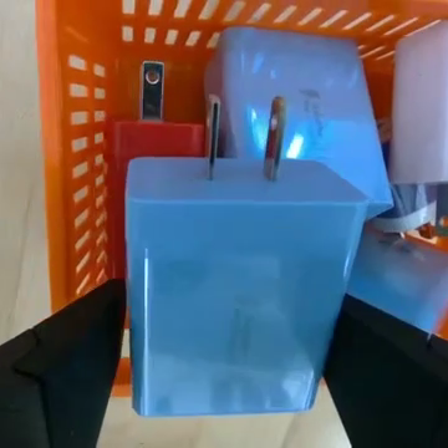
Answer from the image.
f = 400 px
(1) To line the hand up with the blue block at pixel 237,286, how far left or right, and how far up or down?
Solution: right by 0.2 cm, up by 1.7 cm
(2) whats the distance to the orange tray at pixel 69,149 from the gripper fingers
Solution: 5.4 cm
